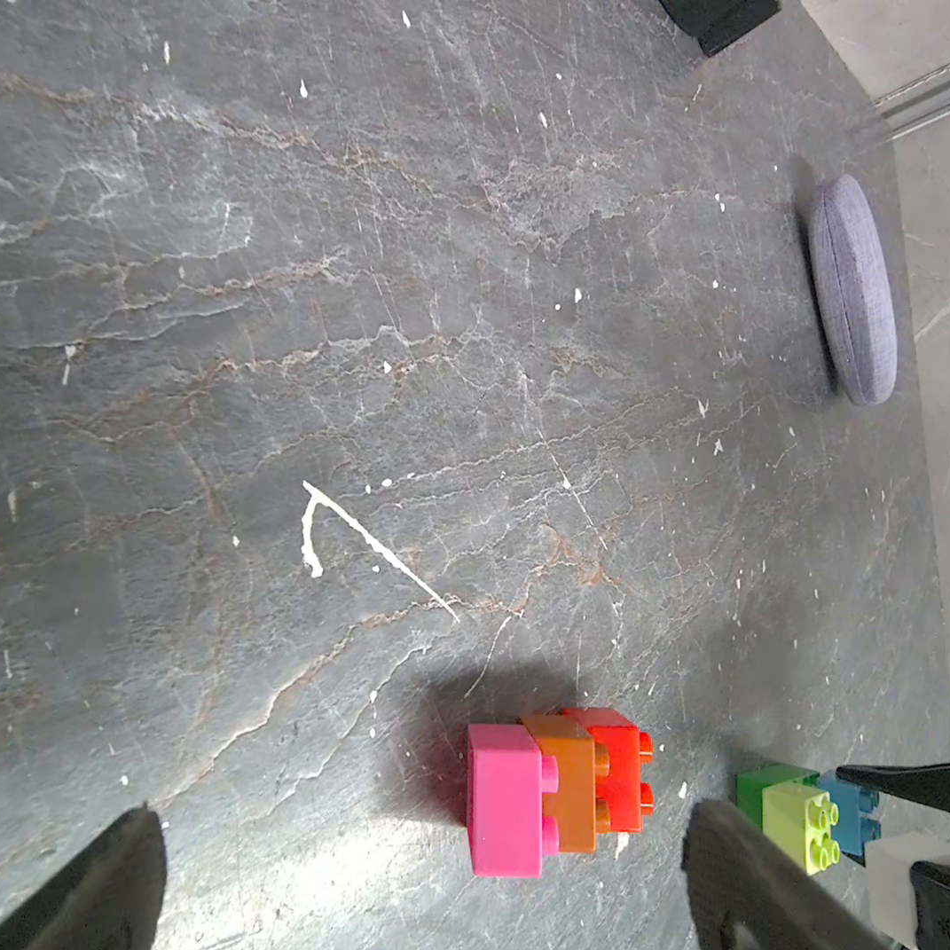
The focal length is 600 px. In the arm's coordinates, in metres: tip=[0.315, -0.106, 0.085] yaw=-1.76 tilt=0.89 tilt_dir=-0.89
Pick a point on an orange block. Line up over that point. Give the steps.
Orange block: at (553, 792)
Where the gripper would land: (248, 762)
Gap right in the image ≈ 0.083 m
Gap up in the image ≈ -0.015 m
Image right, in the arm's axes = (cos(yaw), sin(yaw)) = (cos(-1.76), sin(-1.76)) = (-0.188, -0.982)
Image up, in the arm's axes = (-sin(yaw), cos(yaw)) = (0.982, -0.188)
Move = gap right × image right + gap up × image up = 0.083 × (-0.188, -0.982) + (-0.015) × (0.982, -0.188) = (-0.030, -0.079) m
Goal = tip + move = (0.315, -0.106) + (-0.030, -0.079) = (0.285, -0.185) m
Length of the move = √((-0.030)² + (-0.079)²) = 0.085 m
Already lined up (within 0.02 m)? 0.085 ≥ 0.02, so no
